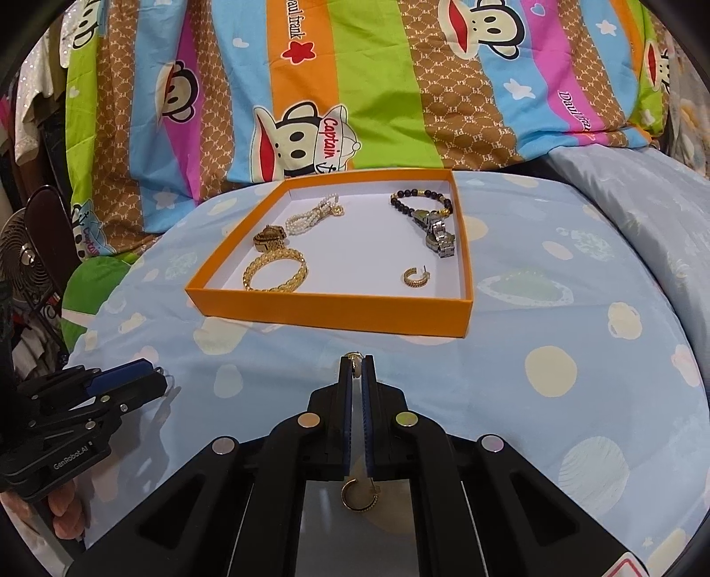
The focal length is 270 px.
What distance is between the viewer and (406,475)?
2.62 inches

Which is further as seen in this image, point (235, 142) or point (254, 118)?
point (235, 142)

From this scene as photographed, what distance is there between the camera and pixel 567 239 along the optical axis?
202 millimetres

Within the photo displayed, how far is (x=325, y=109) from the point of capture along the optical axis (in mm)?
420

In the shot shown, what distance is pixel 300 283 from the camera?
21.7 cm

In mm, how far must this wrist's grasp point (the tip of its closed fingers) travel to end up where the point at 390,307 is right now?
42

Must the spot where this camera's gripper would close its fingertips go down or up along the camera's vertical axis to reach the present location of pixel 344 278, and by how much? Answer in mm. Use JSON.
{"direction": "up", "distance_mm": 52}

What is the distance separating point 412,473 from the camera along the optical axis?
6.6 cm

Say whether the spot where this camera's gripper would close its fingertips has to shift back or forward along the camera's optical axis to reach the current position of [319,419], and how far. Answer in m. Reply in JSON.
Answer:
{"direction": "back", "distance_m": 0.050}

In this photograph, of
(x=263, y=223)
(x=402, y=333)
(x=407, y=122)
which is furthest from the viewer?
(x=407, y=122)

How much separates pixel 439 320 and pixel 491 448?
92 millimetres

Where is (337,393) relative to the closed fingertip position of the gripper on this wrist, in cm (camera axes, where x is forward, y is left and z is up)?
(-3.4, 0.8, 0.2)

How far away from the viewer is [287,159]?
443mm

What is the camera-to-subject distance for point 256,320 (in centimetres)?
19.1

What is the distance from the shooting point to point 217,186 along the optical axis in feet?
1.647

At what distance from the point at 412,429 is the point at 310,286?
15.6 cm

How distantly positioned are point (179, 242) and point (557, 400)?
44.8 cm

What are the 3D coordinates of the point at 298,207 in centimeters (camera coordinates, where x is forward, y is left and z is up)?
(31.9, 7.0, 11.1)

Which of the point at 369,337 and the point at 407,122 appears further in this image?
the point at 407,122

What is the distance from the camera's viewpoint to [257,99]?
0.400 m

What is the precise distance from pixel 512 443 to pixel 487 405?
0.083 ft

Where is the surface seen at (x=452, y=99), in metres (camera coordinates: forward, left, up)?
(0.368, -0.169, 0.349)

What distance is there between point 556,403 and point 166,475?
23.4cm

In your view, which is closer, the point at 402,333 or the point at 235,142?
the point at 402,333

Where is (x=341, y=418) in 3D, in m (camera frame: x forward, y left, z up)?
(0.083, 0.005, -0.039)

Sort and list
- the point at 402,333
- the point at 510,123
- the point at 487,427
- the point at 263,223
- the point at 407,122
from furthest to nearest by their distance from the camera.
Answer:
the point at 407,122 > the point at 510,123 > the point at 263,223 > the point at 402,333 > the point at 487,427

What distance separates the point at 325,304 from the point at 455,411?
94 mm
